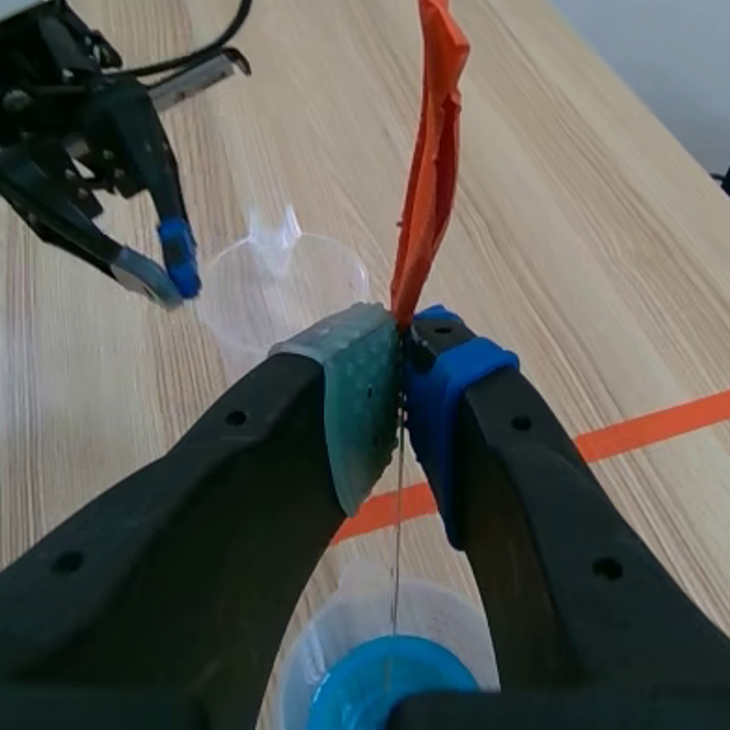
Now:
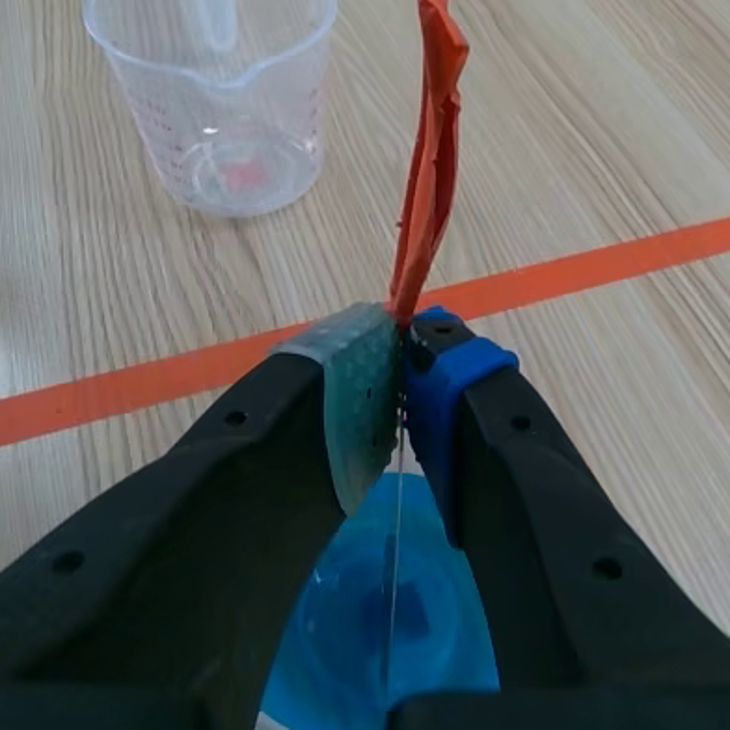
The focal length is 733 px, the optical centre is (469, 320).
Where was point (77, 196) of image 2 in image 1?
[175, 402]
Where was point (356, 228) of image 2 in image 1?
hidden
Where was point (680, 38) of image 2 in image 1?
[638, 243]
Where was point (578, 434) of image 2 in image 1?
hidden
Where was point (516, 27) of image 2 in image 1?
[507, 238]
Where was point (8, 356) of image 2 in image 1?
hidden
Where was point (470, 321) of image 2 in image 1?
hidden
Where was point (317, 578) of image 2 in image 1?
[352, 710]
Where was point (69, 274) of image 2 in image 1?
hidden
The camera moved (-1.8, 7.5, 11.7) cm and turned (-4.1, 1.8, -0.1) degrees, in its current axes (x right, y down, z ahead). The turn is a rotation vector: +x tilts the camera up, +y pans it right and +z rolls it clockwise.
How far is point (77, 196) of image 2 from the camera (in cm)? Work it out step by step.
Same point in image 1: (175, 402)
Lens distortion: small
Corrected for the turn = (175, 402) rotated by (4.1, -1.8, 0.1) degrees = (150, 349)
Disparity in y = 349 − 196 = 153 px
Pixels from centre = 349 − 320 = 29 px
Depth = (focal length × move down − pixels from centre × move ahead) / disparity = (733 × 7.5 − 29 × 11.7) / 153 = (5497.5 − 339.3) / 153 = 5158.2 / 153 = 33.7 cm
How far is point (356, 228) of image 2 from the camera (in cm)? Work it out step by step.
Same point in image 1: hidden, so can't triangulate
Estimated depth ≈ 33.3 cm
